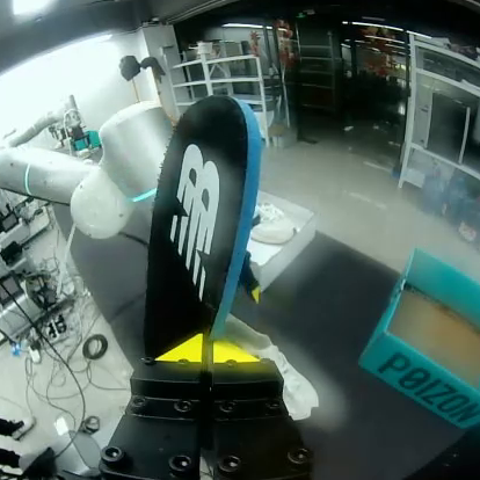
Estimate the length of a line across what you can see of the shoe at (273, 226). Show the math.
Real span ≈ 11.2 cm
Edges: (270, 243), (278, 209)
Span in pixels = √((278 - 270)² + (243 - 209)²) = 35 px
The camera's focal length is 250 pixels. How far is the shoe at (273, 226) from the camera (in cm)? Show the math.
Depth = focal length · real span / span in pixels = 250 · 11.2 / 35 = 80.0 cm
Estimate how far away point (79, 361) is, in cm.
137.9
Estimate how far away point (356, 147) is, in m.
3.151
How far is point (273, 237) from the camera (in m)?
0.759
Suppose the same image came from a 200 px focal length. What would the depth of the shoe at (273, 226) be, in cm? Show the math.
Depth = focal length · real span / span in pixels = 200 · 11.2 / 35 = 64.0 cm
